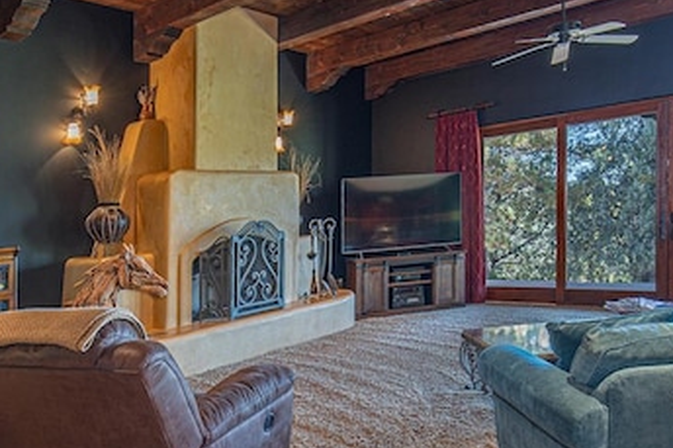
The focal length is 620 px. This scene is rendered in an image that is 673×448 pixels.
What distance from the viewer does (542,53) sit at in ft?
24.1

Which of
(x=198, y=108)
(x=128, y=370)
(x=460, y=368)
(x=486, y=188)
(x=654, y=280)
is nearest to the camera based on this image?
(x=128, y=370)

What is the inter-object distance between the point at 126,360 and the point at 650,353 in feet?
5.32

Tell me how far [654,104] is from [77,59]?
5.70m

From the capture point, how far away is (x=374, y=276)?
7.20 m

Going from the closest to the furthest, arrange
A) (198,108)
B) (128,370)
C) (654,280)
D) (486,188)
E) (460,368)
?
(128,370) → (460,368) → (198,108) → (654,280) → (486,188)

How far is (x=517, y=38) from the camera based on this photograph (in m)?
6.80

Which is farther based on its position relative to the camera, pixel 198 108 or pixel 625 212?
pixel 625 212

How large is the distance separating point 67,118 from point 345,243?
10.6 feet

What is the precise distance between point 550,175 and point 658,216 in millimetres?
1366

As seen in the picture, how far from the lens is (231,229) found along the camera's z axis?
530cm

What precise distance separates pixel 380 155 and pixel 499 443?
6222 mm

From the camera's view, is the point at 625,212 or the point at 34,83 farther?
the point at 625,212

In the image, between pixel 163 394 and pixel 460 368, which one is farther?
pixel 460 368

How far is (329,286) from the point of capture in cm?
671

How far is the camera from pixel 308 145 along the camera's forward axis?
7.70 m

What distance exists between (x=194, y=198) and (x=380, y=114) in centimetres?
420

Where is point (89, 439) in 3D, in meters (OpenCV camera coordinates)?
(-0.77, 0.67, 1.90)

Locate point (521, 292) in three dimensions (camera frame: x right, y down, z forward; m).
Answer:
(2.33, 0.87, 7.62)

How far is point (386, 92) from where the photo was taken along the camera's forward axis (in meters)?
8.56

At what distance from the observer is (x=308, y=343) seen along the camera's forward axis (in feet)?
18.7

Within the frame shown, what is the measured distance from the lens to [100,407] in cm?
183

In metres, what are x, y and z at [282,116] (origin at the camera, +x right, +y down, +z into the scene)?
(-0.61, -1.22, 7.21)
